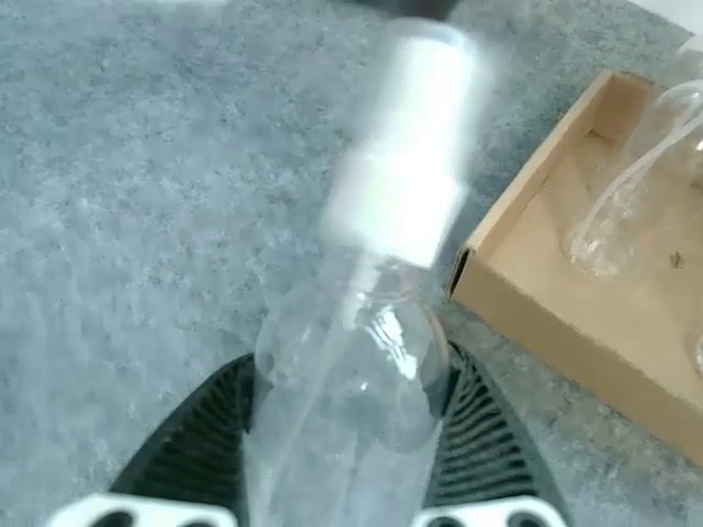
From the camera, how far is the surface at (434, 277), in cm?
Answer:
23.8 centimeters
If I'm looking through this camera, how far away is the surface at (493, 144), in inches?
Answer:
11.3 inches
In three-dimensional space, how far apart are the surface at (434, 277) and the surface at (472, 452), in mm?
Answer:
150 millimeters
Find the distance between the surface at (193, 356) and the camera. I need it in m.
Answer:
0.211 meters
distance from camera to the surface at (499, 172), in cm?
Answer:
27.5 centimeters
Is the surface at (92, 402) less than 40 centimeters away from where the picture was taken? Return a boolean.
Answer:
True
